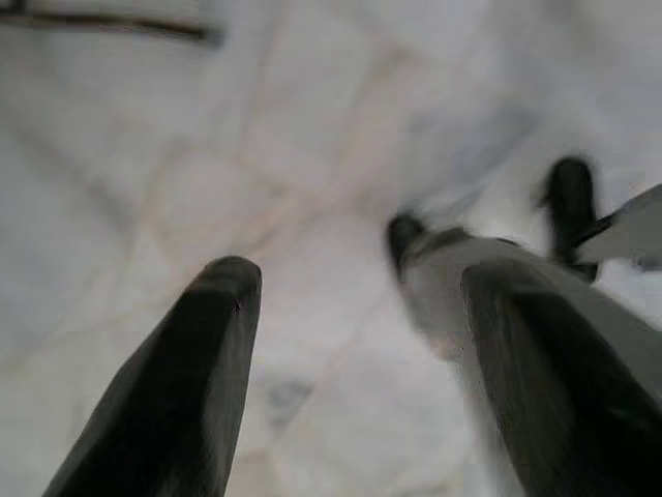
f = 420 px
Farther one, the spot at pixel column 58, row 132 or the spot at pixel column 286, row 335?
The spot at pixel column 58, row 132
how far away is the spot at pixel column 545, row 297 from the spot at pixel column 88, row 135
Measure in centimetres.
About 87.4 centimeters
The spot at pixel column 545, row 297 vs the spot at pixel column 10, row 468: is the first one farther from the camera? Yes or no?
No
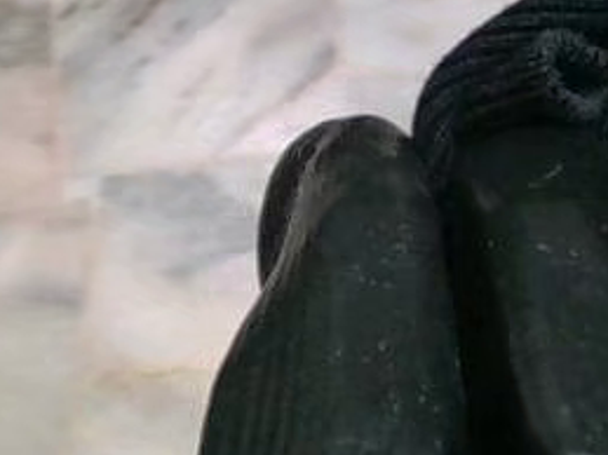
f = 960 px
Farther one, the spot at pixel column 113, row 385 or the spot at pixel column 228, row 1?
The spot at pixel column 228, row 1
how far away is the spot at pixel column 188, row 43 from the spot at pixel column 282, row 62
Measure in centimetres.
About 11.2 centimeters
